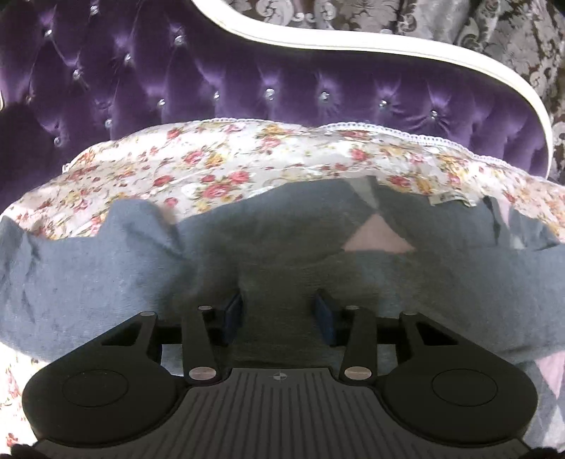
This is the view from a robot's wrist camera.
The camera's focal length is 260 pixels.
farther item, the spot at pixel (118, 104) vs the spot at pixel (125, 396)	The spot at pixel (118, 104)
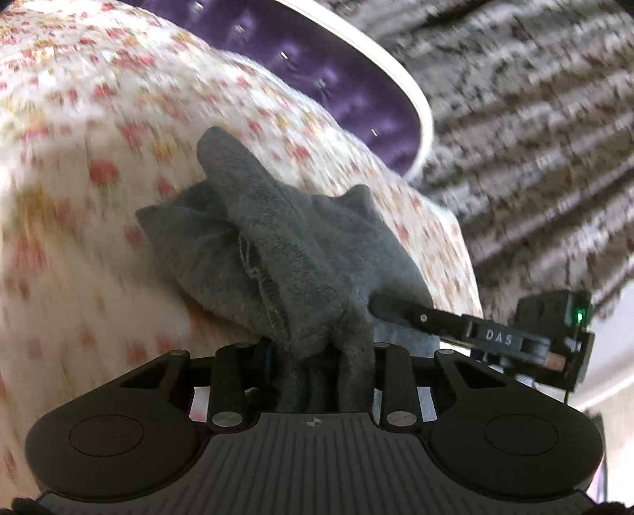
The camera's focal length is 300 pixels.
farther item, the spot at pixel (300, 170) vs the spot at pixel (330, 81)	The spot at pixel (330, 81)
